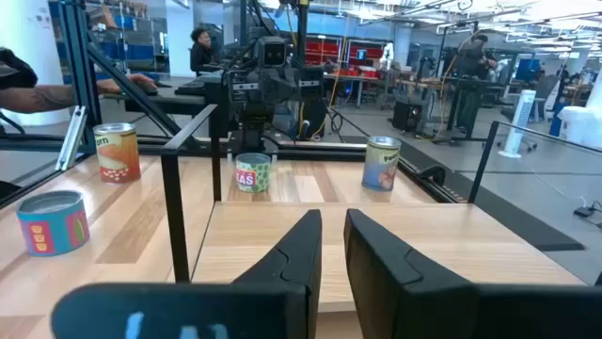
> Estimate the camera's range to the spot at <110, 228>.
42.4 cm
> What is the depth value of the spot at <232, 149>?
74.2 cm
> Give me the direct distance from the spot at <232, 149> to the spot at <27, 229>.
43.7 cm
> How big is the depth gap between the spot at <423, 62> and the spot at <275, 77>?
389.9 cm
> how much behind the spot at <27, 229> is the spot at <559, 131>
408.7 cm
